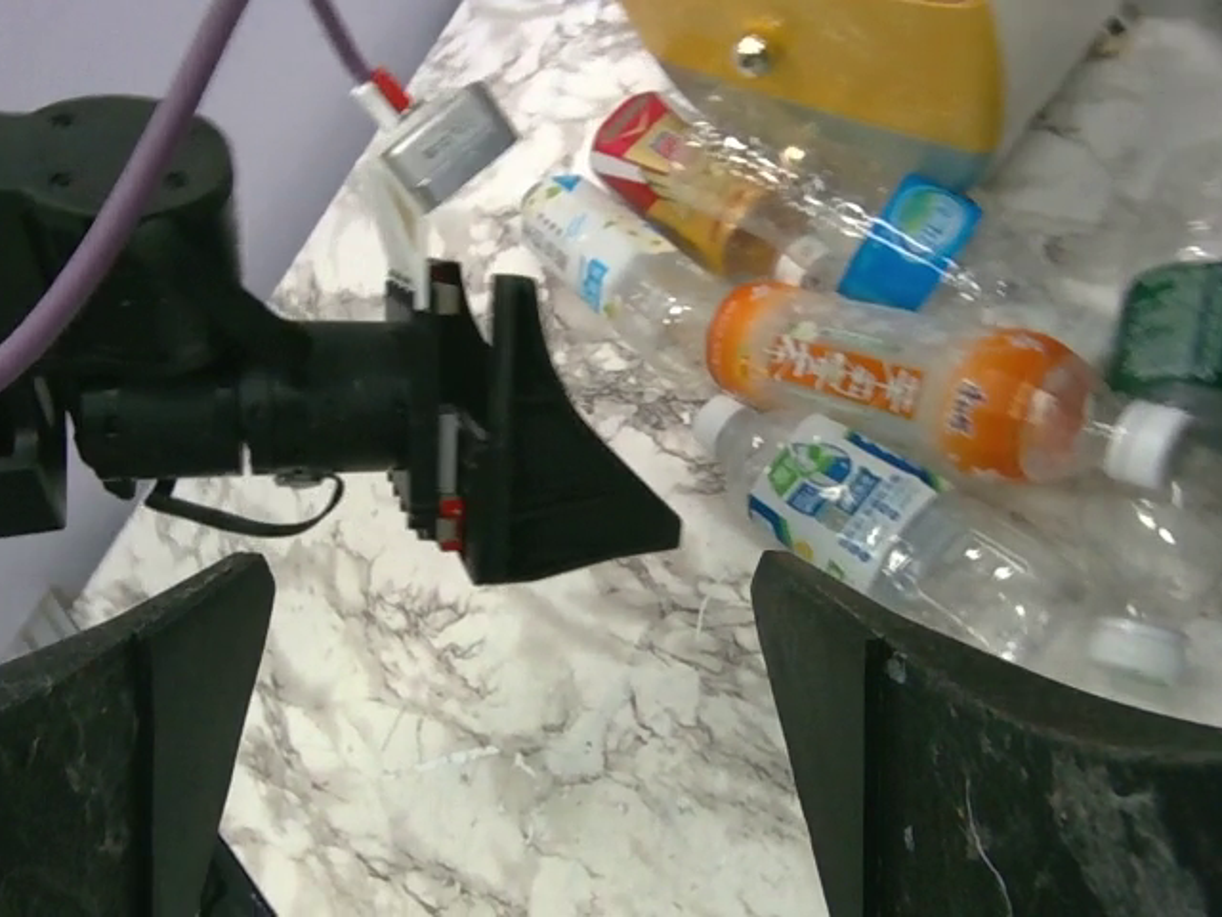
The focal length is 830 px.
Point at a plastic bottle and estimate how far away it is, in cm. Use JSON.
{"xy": [844, 230], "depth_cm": 40.1}
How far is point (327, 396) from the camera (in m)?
0.28
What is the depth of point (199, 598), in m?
0.12
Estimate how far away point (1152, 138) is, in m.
0.42
